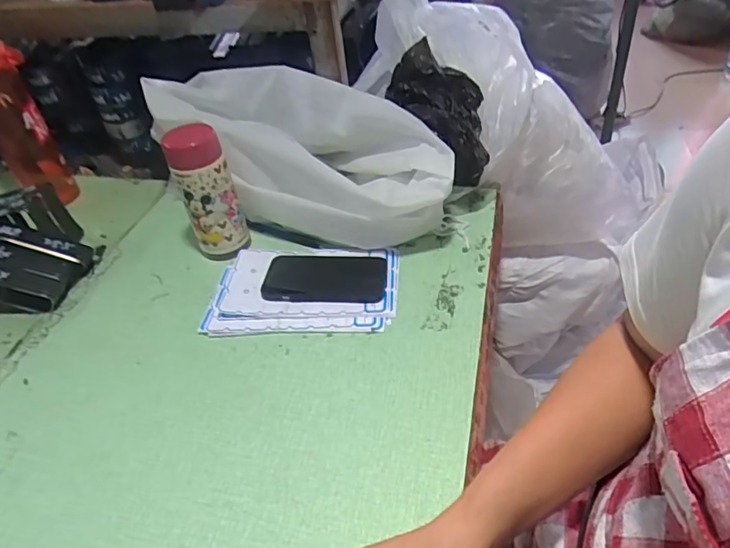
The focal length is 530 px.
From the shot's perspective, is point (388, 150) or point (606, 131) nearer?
point (388, 150)

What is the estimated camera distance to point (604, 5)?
6.410 ft

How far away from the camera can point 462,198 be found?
731mm

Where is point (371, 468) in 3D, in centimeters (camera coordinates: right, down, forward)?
(0.6, 17.0, 46.9)

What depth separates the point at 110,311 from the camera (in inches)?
25.59

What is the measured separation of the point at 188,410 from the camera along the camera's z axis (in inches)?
21.20

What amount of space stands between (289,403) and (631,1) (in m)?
1.600

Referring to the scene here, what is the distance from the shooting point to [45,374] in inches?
23.30

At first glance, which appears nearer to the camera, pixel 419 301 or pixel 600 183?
pixel 419 301

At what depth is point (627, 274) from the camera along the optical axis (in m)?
0.388

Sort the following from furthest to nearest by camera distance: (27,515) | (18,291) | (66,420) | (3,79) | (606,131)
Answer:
1. (606,131)
2. (3,79)
3. (18,291)
4. (66,420)
5. (27,515)

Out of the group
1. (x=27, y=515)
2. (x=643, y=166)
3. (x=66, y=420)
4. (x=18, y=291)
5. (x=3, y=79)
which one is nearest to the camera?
(x=27, y=515)

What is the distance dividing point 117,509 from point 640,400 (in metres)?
0.438

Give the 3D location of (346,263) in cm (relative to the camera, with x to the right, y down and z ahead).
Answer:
(-2.3, -1.4, 67.5)

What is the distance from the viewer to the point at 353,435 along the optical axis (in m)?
0.495

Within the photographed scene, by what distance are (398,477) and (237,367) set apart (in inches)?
8.32

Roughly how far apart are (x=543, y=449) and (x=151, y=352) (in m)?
0.427

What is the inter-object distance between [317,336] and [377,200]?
0.173 metres

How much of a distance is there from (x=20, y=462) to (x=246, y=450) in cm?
21.4

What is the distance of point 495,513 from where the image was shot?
34.0 cm

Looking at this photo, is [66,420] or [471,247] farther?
[471,247]

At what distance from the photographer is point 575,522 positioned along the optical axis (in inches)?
16.41

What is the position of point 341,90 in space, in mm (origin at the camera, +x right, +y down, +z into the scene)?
(-29, -237, 675)
